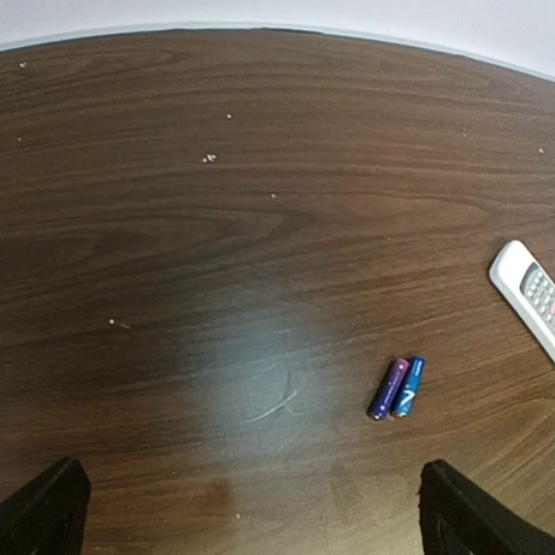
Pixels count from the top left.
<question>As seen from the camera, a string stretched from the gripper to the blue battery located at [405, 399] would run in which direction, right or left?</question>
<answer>right</answer>
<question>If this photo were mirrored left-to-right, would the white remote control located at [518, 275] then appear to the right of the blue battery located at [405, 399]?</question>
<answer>no</answer>
